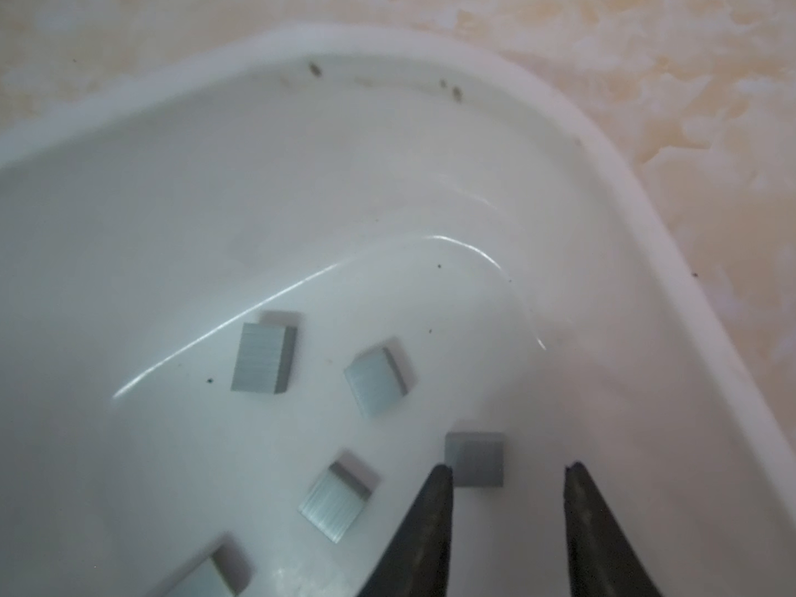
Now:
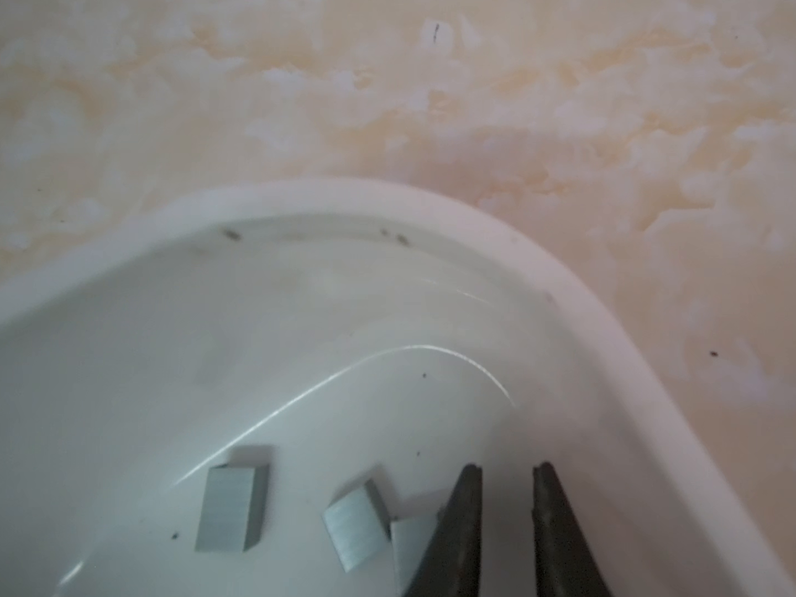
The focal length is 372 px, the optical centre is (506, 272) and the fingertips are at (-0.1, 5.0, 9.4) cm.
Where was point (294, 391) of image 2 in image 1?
[318, 267]
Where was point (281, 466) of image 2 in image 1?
[306, 331]
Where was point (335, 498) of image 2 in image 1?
[356, 360]
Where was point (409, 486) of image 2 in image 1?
[421, 361]
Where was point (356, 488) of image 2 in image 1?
[375, 352]
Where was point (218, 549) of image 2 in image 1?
[252, 390]
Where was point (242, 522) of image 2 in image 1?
[274, 370]
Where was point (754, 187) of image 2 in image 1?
[747, 134]
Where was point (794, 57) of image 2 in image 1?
out of view
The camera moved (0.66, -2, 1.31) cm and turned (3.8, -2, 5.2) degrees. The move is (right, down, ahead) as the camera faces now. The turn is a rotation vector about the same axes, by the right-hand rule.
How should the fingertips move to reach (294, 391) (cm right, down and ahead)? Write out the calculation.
Match in image 1: (318, 267)
Lens distortion: small, but non-square pixels can throw off triangulation
Depth ≈ 10.4 cm
Right of the camera ≈ -5.9 cm
Down from the camera ≈ 3.1 cm
Offset = (right, down, depth) − fingertips = (-5.9, 3.1, 10.4) − (-0.1, 5.0, 9.4) = (-5.8, -1.9, 1.0) cm
Between the fingers? no
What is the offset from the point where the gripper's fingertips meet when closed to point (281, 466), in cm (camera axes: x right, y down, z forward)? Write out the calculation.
Match in image 1: (306, 331)
Lens distortion: small
Corrected for the turn = (306, 331) rotated by (-3.8, 2, -5.2) degrees = (327, 373)
Shift in y = 373 − 466 = -93 px
Pixels from centre = 373 − 272 = 101 px
Depth = (focal length × move down − pixels from centre × move ahead) ÷ shift = (372 × (-2) − 101 × 1.31) ÷ (-93) = (-744 − 132.31) ÷ (-93) = -876.31 ÷ (-93) = 9.4 cm
Right of the camera ≈ -5.7 cm
Down from the camera ≈ 4.6 cm
Offset = (right, down, depth) − fingertips = (-5.7, 4.6, 9.4) − (-0.1, 5.0, 9.4) = (-5.6, -0.4, 0.0) cm
Between the fingers? no
